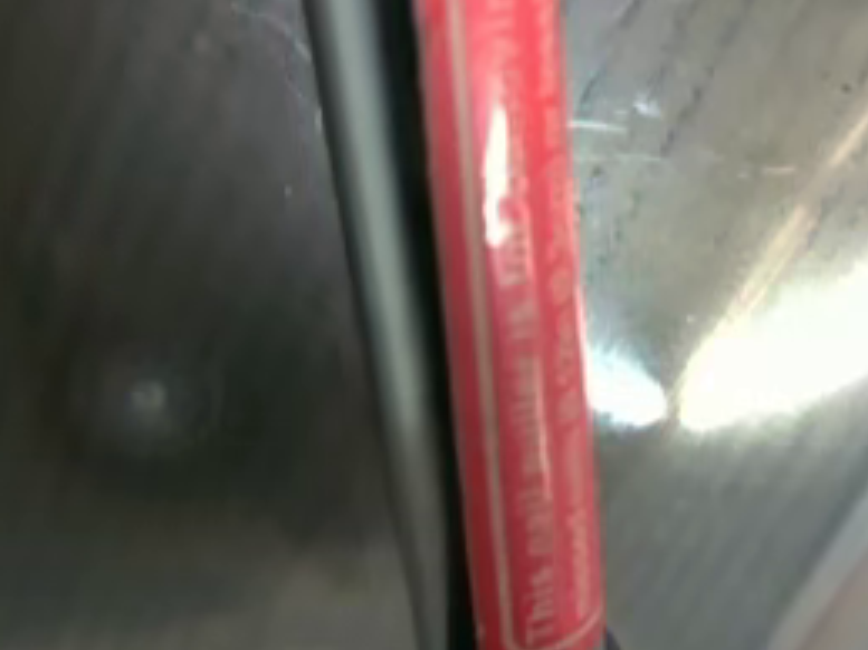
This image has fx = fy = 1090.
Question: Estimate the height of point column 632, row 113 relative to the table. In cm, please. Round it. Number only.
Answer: 0

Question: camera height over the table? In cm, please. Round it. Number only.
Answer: 10

